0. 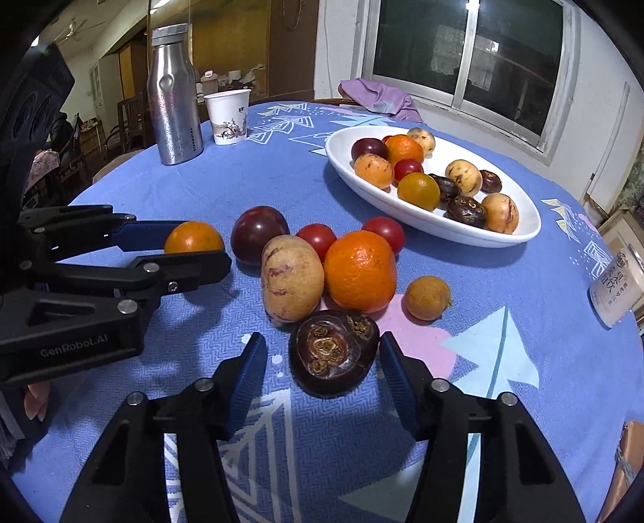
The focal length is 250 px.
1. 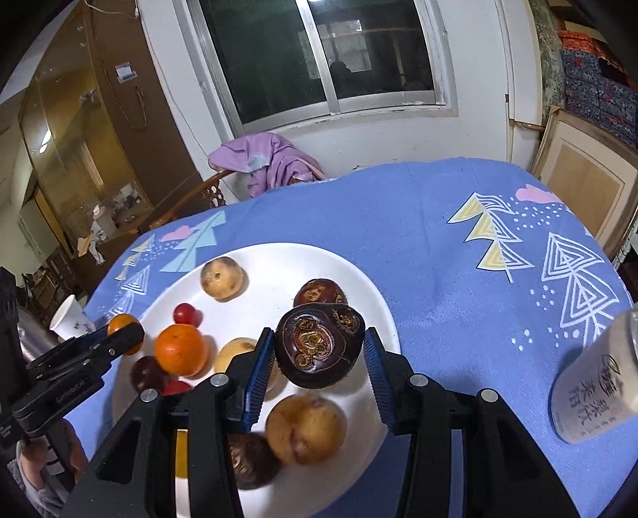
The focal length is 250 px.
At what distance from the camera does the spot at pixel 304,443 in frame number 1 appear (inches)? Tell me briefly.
4.0 in from the camera.

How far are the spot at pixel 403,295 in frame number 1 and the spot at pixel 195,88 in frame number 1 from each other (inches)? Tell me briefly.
approx 53.1 in

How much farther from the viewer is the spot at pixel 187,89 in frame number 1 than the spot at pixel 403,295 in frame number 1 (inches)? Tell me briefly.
Just about 25.7 in.

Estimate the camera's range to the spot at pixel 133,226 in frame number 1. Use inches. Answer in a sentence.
The spot at pixel 133,226 in frame number 1 sits about 33.2 in away.

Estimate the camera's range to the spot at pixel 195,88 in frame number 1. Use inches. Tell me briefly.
Around 33.8 in.

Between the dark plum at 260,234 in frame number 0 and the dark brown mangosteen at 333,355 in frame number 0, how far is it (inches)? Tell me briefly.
roughly 3.2 in

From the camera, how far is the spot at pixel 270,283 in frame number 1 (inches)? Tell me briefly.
Roughly 9.5 in from the viewpoint.

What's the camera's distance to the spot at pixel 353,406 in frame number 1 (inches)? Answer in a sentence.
The spot at pixel 353,406 in frame number 1 sits about 5.5 in away.

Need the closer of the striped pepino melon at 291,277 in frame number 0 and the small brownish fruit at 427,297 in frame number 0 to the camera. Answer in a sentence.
The striped pepino melon is nearer the lens.

